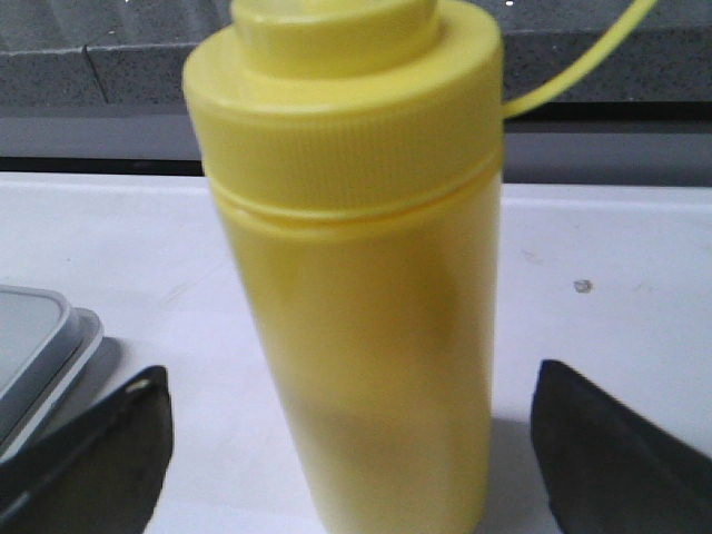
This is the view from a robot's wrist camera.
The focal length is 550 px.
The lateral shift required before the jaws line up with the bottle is 4 millimetres to the left.
